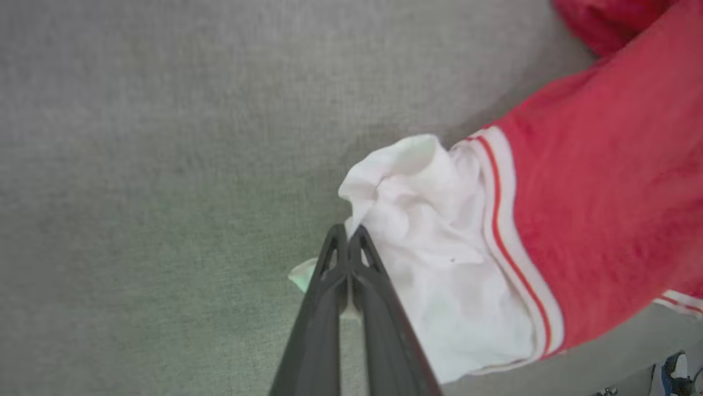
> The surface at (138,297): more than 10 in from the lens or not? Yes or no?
No.
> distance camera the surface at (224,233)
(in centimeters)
12.1 cm.
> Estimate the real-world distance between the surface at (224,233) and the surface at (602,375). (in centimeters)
30.0 cm.
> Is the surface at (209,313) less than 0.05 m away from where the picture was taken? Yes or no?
No.
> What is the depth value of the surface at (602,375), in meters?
0.203 m.
